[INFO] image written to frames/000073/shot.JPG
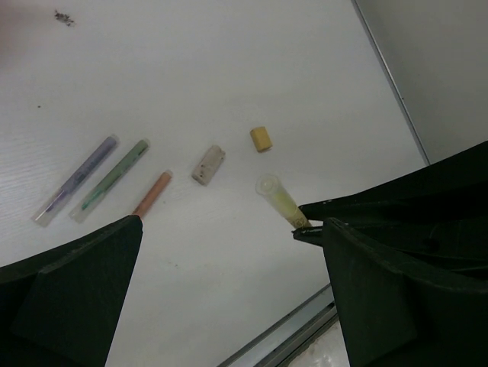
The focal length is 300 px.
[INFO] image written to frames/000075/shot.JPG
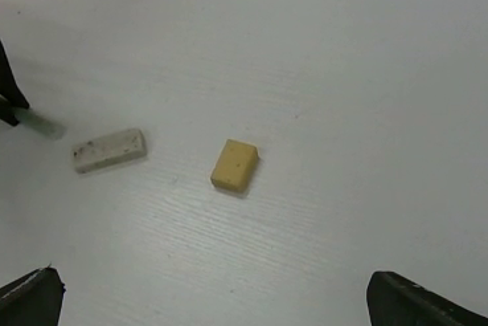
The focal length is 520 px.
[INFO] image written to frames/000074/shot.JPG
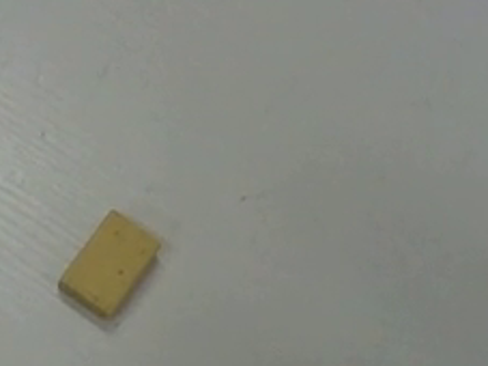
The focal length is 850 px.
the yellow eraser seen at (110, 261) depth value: 29.2 cm
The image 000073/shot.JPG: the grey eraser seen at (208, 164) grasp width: 2.4 cm
